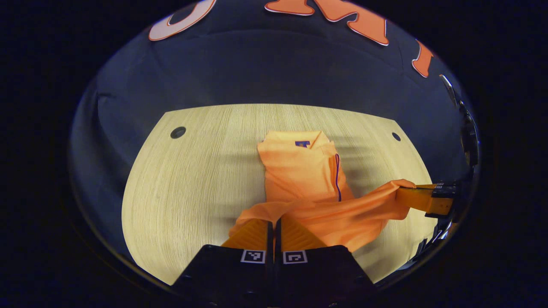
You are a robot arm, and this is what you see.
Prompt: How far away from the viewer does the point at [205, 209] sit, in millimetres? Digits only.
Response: 207

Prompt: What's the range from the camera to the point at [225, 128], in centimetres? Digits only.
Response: 33.5

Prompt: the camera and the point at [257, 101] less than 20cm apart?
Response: No

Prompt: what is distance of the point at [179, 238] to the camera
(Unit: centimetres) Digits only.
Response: 16.1

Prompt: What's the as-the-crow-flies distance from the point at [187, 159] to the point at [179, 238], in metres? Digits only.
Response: 0.196

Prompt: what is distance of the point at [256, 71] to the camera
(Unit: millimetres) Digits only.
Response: 291

